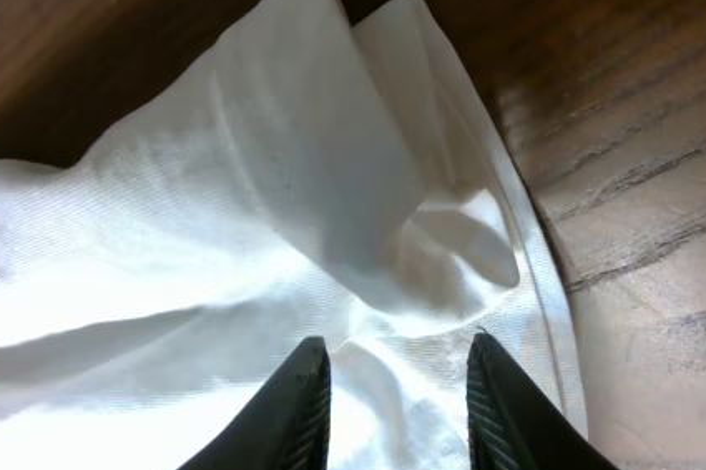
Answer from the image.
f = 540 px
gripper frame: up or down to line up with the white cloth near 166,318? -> down
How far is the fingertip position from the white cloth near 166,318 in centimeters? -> around 8.2 centimetres
